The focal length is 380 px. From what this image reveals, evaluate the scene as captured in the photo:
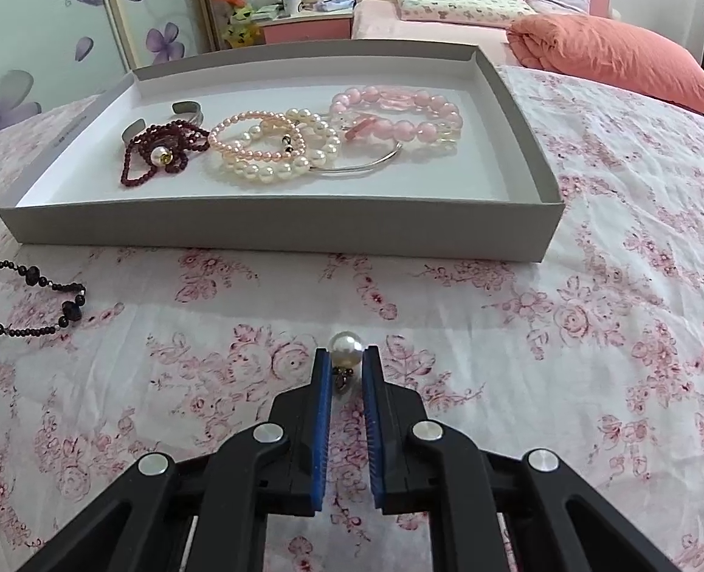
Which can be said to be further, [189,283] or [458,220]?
[189,283]

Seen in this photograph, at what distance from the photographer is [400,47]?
10.12 inches

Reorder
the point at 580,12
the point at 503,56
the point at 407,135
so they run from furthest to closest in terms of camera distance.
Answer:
the point at 580,12 > the point at 503,56 > the point at 407,135

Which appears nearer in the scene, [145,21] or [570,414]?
[570,414]

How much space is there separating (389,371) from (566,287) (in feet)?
0.284

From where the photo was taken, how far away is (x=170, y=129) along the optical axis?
0.714 ft

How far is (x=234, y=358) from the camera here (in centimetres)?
13.5

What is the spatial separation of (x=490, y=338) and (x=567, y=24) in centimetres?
116.9

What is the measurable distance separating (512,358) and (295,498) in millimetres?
96

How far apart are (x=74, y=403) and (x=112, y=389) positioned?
0.022 metres

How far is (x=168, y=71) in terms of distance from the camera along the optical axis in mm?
280

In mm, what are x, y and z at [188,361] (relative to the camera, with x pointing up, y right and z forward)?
(-30, -63, 135)

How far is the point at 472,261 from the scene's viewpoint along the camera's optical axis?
156 mm

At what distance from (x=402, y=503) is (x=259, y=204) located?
11.4cm

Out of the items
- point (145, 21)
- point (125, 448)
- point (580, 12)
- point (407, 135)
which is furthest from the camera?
point (580, 12)

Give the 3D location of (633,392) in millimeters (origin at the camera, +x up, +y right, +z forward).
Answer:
(-44, 111, 113)

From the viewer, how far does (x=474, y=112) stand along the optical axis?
0.233 m

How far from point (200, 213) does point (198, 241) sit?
2.1cm

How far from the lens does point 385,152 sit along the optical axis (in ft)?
0.673

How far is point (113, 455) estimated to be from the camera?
4.33 inches

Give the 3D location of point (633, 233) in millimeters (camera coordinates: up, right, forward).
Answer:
(26, 154, 162)

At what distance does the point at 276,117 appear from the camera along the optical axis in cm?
21.7

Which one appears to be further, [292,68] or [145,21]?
[145,21]
